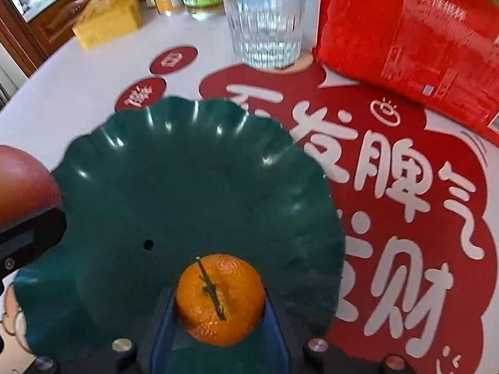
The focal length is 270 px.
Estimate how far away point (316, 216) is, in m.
0.15
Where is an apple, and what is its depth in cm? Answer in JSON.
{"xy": [0, 187], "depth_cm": 8.5}
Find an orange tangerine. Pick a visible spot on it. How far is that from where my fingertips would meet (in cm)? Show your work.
Where the fingertips would meet: pixel (221, 298), depth ≈ 12.9 cm
Orange tangerine: pixel (220, 298), depth ≈ 10.1 cm
Forward = object depth − fingertip depth = 10.1 − 12.9 = -2.8 cm
Right of the fingertips ≈ 0.0 cm
Down from the fingertips ≈ -0.8 cm
Total distance = √(forward² + right² + down²) = √((-2.8)² + 0.0² + (-0.8)²) = 2.9 cm
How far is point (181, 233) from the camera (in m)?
0.18
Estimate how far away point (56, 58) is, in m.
0.34
